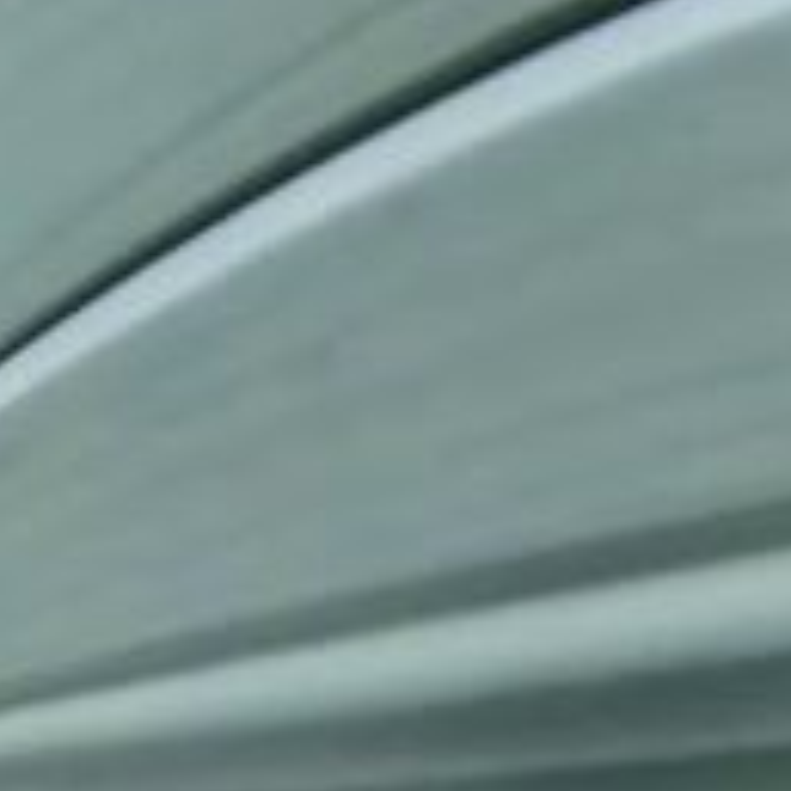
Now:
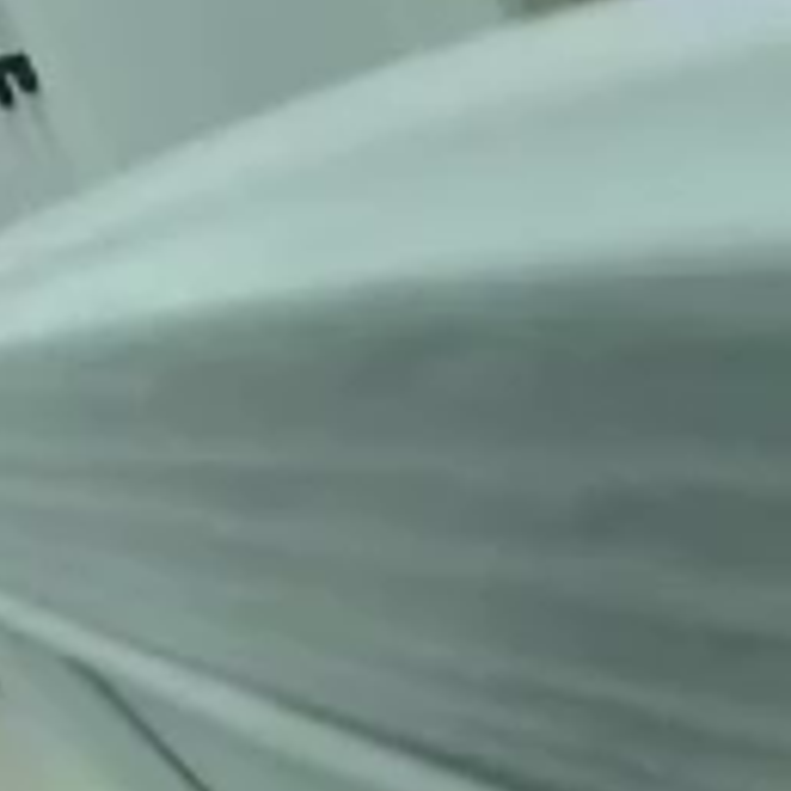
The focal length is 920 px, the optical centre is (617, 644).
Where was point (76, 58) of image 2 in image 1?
out of view
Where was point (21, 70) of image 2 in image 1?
out of view
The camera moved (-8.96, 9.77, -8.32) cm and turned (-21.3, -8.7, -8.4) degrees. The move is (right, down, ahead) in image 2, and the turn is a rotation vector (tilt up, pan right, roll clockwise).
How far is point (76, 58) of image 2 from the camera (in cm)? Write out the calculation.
In image 1: out of view, so can't triangulate
Depth ~ 31.5 cm
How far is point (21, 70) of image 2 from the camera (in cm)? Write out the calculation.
In image 1: out of view, so can't triangulate
Depth ~ 33.2 cm
